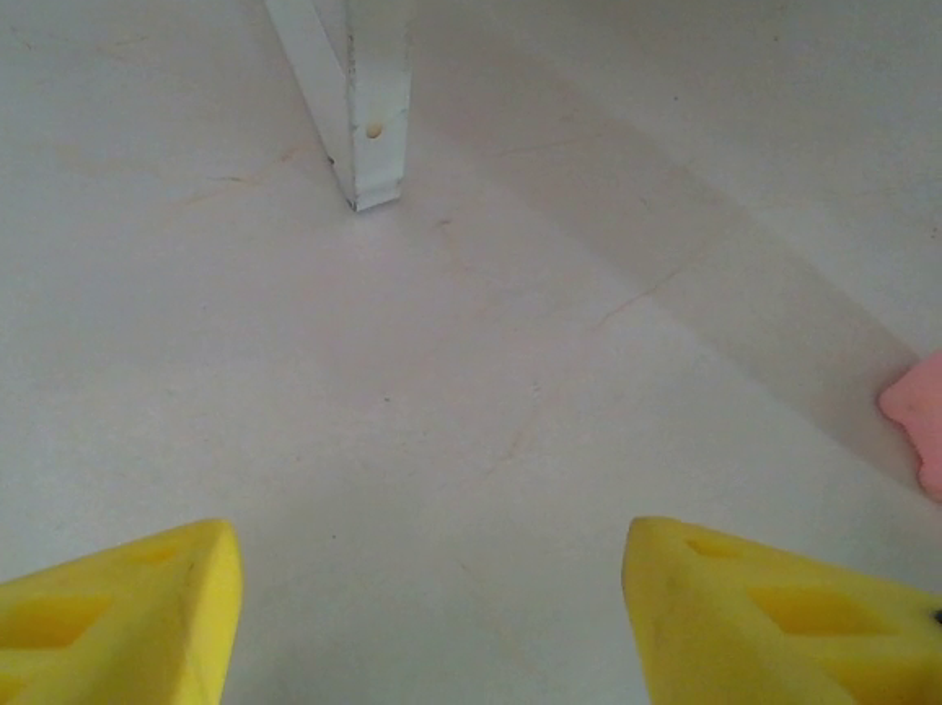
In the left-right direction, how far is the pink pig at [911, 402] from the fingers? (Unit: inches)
right 4.4 in
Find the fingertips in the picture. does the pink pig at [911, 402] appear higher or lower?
higher
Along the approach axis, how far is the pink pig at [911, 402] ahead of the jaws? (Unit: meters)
0.054 m
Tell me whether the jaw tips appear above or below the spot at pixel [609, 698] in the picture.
above
